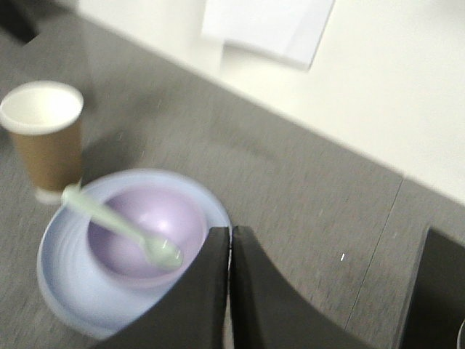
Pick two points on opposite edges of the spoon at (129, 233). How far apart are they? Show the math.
Real size ≈ 15.6 cm
Endpoints: (62, 193), (181, 264)
Apparent size = √((181 − 62)² + (264 − 193)²) = 139 px
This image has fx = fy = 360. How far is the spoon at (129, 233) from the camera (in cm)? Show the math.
Distance from the camera = focal length × real size ÷ apparent size = 360 × 15.6 ÷ 139 = 40.4 cm
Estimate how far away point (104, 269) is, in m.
0.367
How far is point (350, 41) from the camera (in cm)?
57.9
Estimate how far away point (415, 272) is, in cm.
49.1
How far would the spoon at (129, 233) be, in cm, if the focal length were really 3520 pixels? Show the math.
Distance from the camera = focal length × real size ÷ apparent size = 3520 × 15.6 ÷ 139 = 395.1 cm
